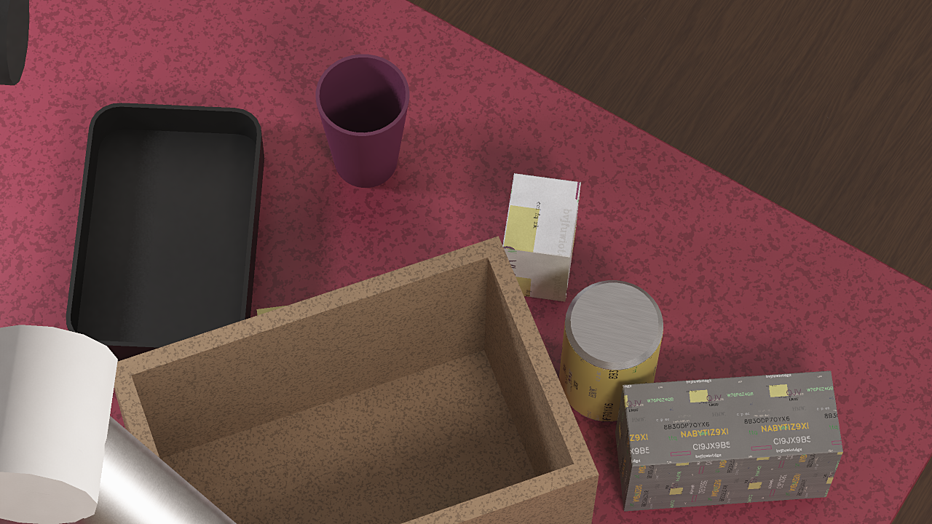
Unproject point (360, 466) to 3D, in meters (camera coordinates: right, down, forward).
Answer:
(-0.081, 0.158, 2.026)

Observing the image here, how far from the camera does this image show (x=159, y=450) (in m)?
2.01

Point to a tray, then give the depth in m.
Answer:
(165, 225), 2.115 m

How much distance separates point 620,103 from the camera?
306.1cm

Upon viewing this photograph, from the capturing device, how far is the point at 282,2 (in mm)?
2211

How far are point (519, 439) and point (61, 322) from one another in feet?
1.23

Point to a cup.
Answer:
(363,108)

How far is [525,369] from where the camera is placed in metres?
1.92

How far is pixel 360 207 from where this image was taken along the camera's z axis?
2127mm

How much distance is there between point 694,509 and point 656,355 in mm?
131

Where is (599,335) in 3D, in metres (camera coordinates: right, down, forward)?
(0.100, 0.055, 1.959)

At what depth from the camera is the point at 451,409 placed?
204.8cm

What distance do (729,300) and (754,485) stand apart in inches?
6.95

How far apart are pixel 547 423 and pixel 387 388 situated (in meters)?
0.20

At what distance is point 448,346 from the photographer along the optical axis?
203.9 cm

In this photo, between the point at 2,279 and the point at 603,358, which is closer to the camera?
the point at 603,358

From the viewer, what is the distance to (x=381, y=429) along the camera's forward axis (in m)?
2.04

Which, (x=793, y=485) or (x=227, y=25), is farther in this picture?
(x=227, y=25)
